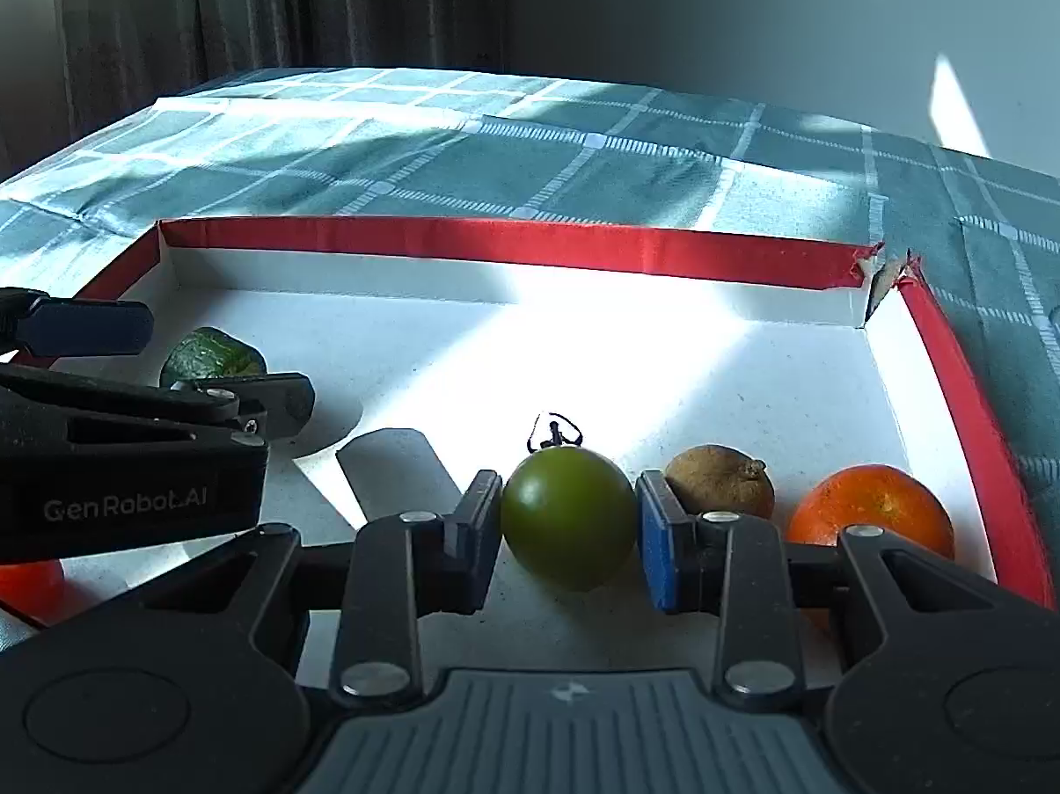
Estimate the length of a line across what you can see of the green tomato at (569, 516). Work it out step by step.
Physical size ≈ 2.9 cm
Opposite edges: (541, 578), (598, 454)
Apparent size = √((598 − 541)² + (578 − 454)²) = 136 px
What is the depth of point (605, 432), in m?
0.206
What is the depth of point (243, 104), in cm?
51.5
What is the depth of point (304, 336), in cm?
24.2
